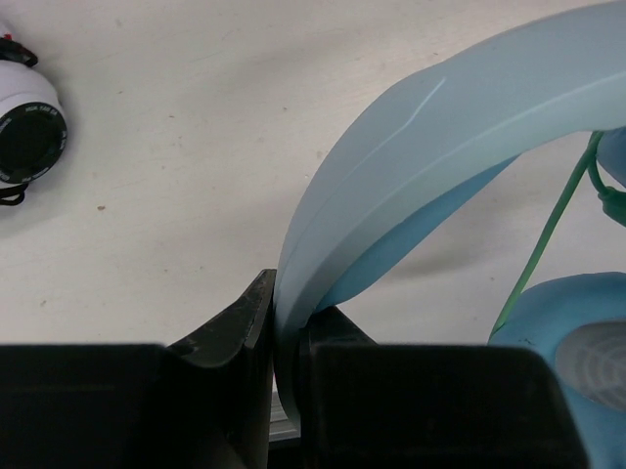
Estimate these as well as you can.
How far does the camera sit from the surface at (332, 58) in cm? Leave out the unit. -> 29.4
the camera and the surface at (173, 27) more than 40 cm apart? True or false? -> false
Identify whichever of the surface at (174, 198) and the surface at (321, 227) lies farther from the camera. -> surface at (174, 198)
